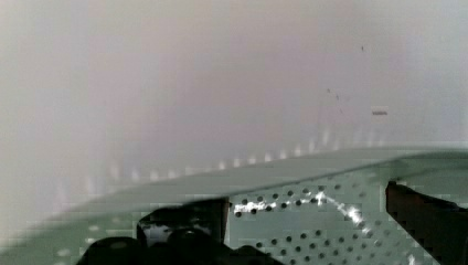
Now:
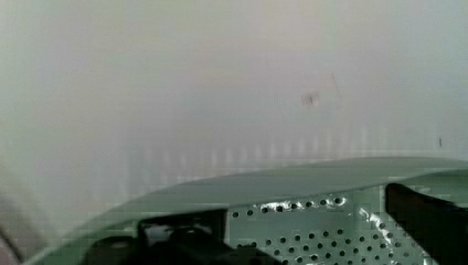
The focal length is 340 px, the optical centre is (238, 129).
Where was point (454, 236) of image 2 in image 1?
on the gripper
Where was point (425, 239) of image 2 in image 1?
on the gripper
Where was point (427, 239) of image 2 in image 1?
on the gripper
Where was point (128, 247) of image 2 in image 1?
on the gripper
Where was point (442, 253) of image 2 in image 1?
on the gripper
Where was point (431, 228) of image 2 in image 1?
on the gripper
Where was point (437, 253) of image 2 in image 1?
on the gripper
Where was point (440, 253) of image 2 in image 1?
on the gripper
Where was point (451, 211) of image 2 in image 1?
on the gripper
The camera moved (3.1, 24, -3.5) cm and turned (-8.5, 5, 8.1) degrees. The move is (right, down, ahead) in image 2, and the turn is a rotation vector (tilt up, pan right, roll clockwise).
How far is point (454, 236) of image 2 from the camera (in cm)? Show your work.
Same point in image 1: it moves with the camera, so can't triangulate
Depth ≈ 11.8 cm
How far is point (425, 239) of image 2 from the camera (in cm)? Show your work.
Same point in image 1: it moves with the camera, so can't triangulate
Depth ≈ 13.7 cm
